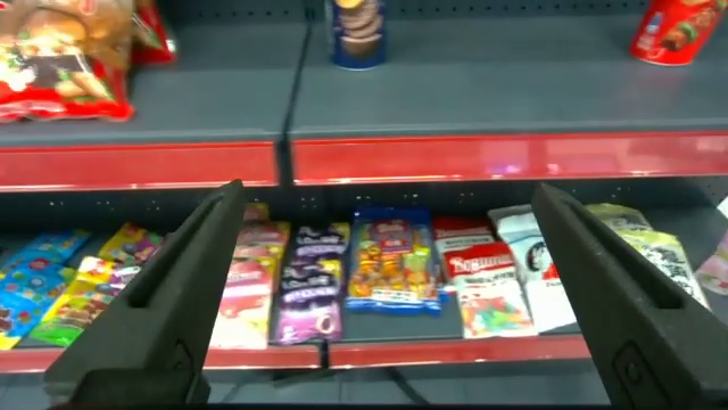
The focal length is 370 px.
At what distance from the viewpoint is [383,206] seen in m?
0.793

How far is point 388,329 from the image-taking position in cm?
63.4

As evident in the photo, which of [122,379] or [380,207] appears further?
[380,207]

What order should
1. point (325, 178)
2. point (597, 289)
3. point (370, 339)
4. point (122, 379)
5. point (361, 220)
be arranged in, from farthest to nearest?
point (361, 220), point (370, 339), point (325, 178), point (597, 289), point (122, 379)

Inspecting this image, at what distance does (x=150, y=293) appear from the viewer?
0.082m

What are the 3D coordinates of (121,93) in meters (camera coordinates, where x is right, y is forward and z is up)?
(-0.236, 0.356, 0.115)

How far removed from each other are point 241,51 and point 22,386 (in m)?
1.084

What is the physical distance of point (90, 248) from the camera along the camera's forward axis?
2.509ft

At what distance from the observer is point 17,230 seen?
2.637ft

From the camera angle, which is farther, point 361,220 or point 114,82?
point 361,220

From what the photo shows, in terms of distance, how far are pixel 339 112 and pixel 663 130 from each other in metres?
0.288

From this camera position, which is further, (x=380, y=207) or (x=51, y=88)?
(x=380, y=207)

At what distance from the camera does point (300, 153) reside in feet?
1.066

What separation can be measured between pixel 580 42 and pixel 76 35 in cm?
55.6

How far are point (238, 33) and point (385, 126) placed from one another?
0.308m

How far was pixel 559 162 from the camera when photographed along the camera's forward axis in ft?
1.079

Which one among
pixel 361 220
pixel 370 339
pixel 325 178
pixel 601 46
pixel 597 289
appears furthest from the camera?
pixel 361 220

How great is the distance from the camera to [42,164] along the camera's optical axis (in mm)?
332

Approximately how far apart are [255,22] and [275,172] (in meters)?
0.317

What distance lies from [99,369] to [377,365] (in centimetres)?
62.1

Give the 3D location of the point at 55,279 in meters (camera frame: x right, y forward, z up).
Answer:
(-0.608, 0.725, -0.131)

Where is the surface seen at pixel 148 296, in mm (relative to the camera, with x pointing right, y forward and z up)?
(-48, 82, -19)

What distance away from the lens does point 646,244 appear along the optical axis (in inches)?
28.64
